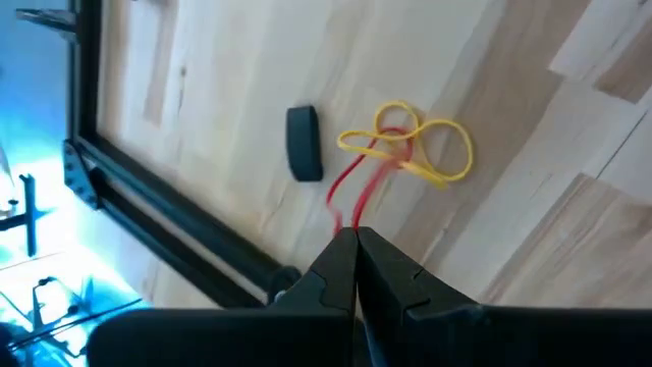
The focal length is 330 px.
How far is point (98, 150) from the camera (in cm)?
34.7
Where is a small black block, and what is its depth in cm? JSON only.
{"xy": [304, 143], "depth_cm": 23.7}
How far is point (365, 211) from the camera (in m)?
0.246
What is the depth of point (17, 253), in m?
2.722
